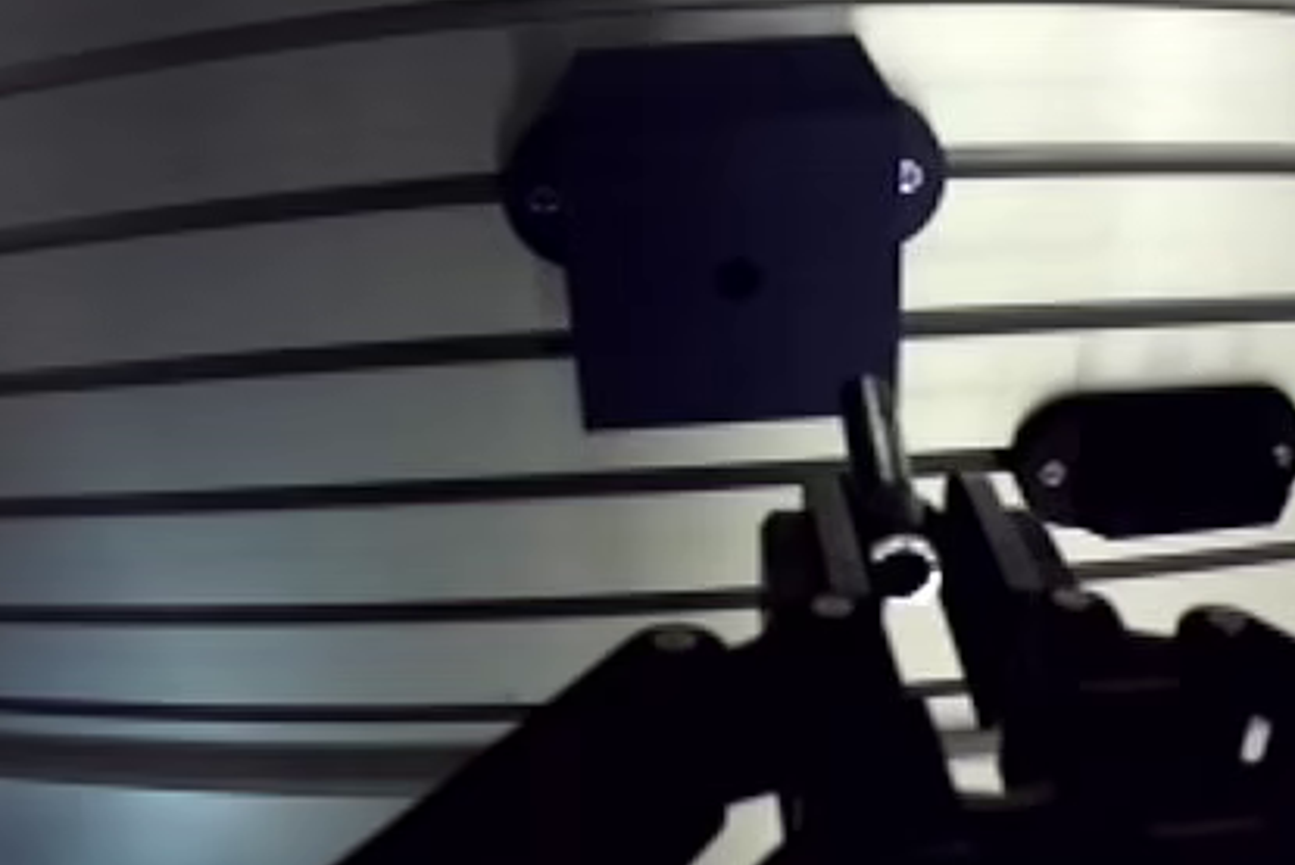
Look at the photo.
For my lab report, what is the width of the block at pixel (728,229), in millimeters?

108mm.

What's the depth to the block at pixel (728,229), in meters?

0.256m.

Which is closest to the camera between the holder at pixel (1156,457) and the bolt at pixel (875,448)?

The bolt.

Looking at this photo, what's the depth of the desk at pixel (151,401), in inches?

14.1in.

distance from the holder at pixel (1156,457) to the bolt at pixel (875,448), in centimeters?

20.0cm.

